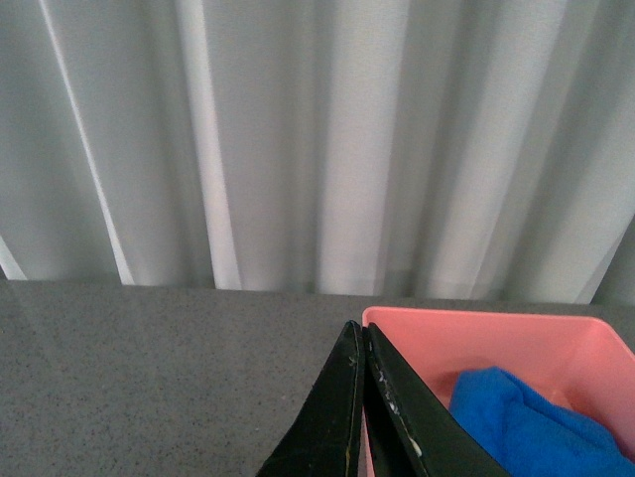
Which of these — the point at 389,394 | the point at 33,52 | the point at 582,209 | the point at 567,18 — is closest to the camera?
the point at 389,394

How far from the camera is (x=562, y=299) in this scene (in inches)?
23.04

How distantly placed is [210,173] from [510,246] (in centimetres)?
43.1

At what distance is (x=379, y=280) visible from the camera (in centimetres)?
59.5

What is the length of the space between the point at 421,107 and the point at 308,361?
33.4 cm

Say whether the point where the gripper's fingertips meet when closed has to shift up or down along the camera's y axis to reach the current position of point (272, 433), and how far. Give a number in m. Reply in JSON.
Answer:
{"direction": "down", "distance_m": 0.172}

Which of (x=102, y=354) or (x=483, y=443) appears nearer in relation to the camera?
(x=483, y=443)

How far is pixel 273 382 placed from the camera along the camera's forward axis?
1.502 ft

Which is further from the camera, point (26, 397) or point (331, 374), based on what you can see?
point (26, 397)

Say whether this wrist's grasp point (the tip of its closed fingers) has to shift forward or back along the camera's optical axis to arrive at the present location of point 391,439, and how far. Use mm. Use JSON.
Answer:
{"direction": "back", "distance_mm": 30}

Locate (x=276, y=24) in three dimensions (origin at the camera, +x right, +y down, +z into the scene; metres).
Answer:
(-0.044, -0.231, 0.415)

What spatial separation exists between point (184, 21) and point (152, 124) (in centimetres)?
13.3

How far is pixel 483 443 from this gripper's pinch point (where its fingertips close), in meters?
0.31

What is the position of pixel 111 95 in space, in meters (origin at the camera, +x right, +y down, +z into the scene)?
(-0.237, -0.169, 0.450)

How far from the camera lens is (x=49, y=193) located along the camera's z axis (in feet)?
1.79

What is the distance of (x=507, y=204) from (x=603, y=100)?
0.498 ft

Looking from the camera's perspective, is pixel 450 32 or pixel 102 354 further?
pixel 102 354

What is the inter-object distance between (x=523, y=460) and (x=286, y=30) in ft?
1.54

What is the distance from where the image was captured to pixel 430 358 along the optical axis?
0.44 metres

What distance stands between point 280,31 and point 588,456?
485mm

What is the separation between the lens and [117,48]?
16.86 inches

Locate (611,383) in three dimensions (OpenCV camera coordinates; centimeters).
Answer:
(29.0, 13.8, 38.6)

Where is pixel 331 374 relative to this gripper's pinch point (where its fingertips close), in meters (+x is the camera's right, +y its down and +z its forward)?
(-0.005, 0.003, -0.023)

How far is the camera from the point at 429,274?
0.59 meters

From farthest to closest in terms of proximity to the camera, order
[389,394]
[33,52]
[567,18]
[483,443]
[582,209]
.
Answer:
1. [582,209]
2. [33,52]
3. [567,18]
4. [483,443]
5. [389,394]

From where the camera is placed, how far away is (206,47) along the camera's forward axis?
1.316ft

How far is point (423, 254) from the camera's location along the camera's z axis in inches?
23.03
